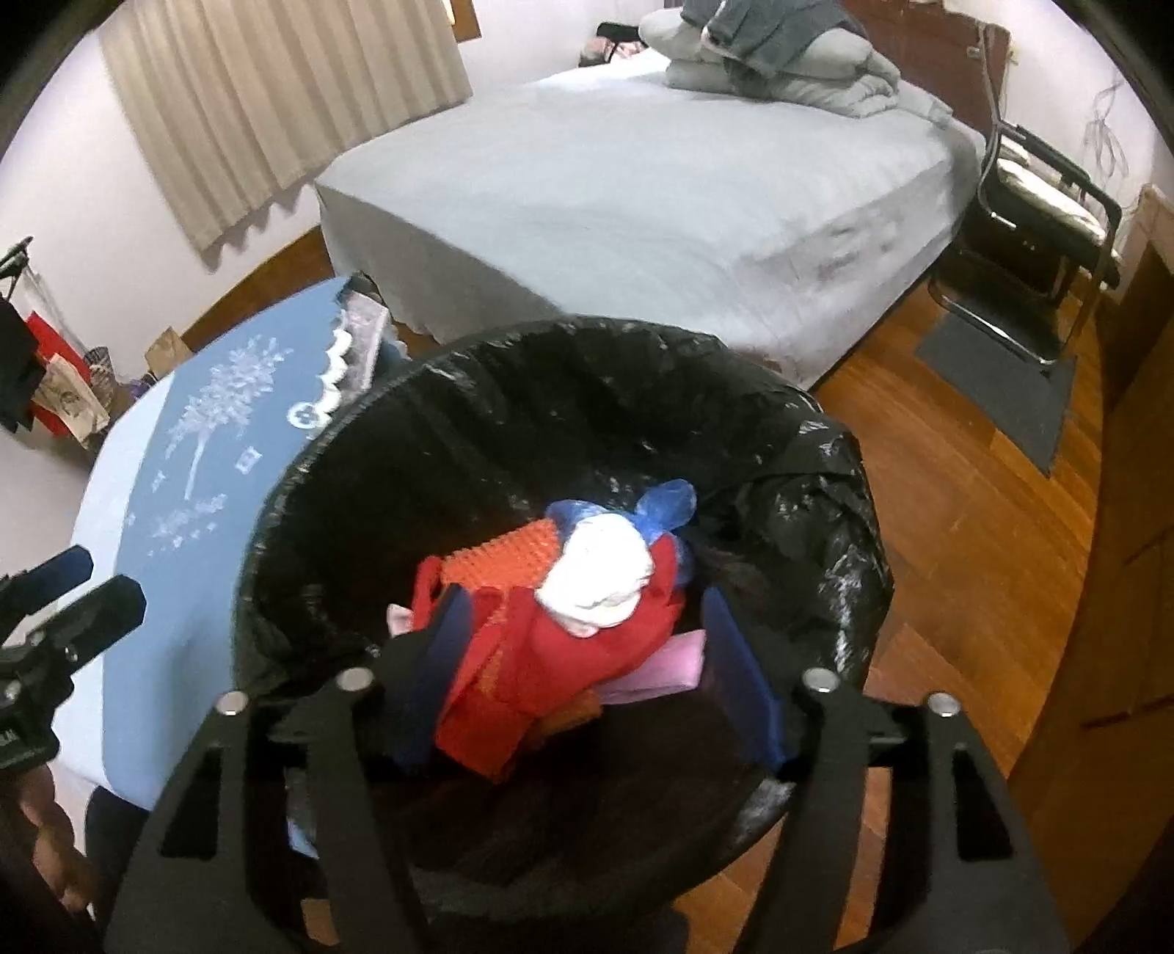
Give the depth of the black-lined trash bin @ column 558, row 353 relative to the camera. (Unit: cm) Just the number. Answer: 28.7
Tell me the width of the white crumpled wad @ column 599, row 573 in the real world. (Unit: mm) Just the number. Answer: 54
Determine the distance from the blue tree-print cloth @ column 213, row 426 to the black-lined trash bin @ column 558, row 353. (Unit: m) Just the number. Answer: 0.366
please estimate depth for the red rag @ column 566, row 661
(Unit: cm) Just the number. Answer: 24.7
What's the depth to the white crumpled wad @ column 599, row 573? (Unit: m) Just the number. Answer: 0.254
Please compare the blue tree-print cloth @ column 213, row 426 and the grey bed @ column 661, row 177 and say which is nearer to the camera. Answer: blue tree-print cloth
